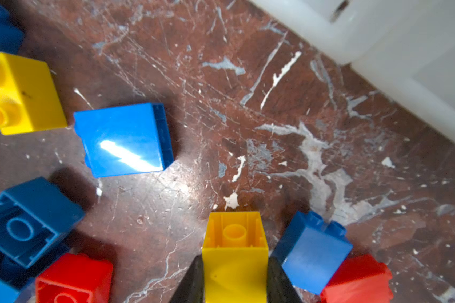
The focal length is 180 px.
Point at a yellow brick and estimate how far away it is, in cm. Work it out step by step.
Location: (235, 248)
Edge pixels: (203, 262), (267, 262)
Size in the image = 267 − 203 = 64 px
Real size ≈ 3.1 cm
Depth = focal length × real size / size in the image = 180 × 3.1 / 64 = 8.7 cm
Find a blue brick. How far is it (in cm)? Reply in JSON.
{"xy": [313, 248], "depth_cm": 10.4}
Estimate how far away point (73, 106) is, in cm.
9.9
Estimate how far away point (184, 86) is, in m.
0.10
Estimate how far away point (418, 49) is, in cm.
5.5
